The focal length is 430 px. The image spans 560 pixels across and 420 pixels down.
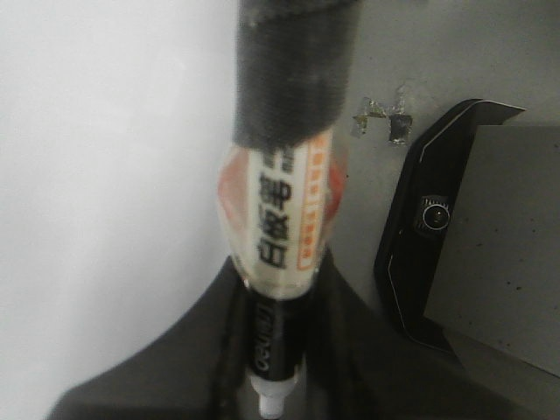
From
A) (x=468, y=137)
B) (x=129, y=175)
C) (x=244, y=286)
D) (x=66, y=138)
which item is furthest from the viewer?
(x=468, y=137)

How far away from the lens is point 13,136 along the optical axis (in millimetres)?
219

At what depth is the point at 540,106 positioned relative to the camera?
98.9cm

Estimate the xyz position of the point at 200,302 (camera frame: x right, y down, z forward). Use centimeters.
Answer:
(-1.8, 2.4, 9.4)

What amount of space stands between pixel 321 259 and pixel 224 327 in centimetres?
3.2

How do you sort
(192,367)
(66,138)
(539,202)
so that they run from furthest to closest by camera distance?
(539,202)
(66,138)
(192,367)

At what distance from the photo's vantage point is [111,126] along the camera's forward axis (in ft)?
0.839

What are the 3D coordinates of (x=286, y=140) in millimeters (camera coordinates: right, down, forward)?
(1, -9, 78)

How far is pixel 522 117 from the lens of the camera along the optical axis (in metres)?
0.857

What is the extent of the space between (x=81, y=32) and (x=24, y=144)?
0.066 m

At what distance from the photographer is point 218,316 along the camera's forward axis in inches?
3.44

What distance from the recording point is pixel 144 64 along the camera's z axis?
26.3cm

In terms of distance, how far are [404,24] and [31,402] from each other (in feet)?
3.459

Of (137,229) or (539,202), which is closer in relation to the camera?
(137,229)

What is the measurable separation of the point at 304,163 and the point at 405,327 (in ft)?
2.994

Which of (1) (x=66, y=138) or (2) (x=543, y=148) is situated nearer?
(1) (x=66, y=138)

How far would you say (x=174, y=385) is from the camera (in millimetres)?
62

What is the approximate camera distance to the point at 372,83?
1057mm

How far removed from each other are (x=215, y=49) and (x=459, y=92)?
874 millimetres

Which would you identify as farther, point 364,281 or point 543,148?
point 364,281

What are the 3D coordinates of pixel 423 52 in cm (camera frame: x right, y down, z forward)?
(34.4, -33.2, 104.3)

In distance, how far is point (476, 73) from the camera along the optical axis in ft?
3.351
